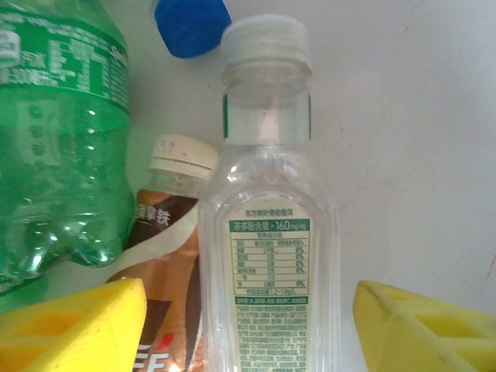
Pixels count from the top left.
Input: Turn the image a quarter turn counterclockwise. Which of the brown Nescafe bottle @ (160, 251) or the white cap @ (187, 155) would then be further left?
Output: the white cap
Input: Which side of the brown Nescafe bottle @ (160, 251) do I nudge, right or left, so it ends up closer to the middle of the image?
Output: left
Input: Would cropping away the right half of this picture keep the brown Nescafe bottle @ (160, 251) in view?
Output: yes
